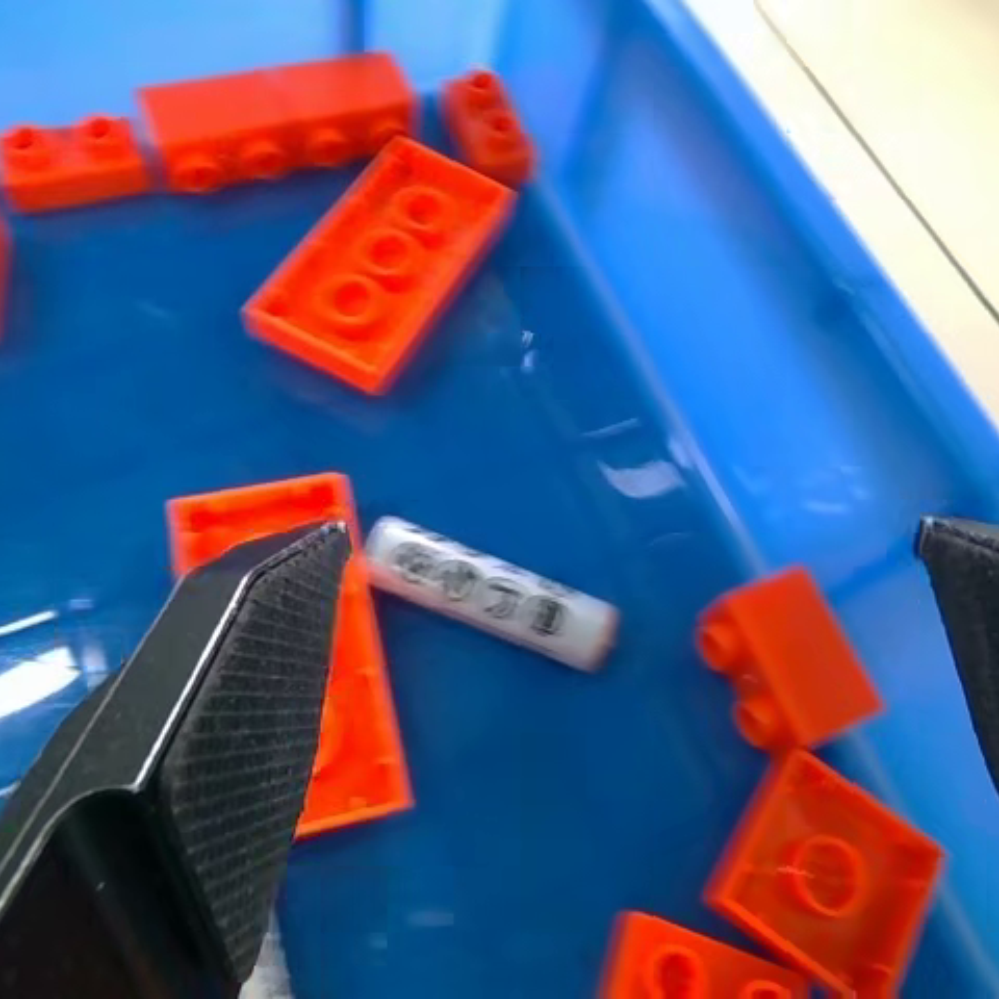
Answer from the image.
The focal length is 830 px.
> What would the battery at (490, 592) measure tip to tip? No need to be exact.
0.05 meters
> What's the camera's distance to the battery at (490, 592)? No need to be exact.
0.15 meters
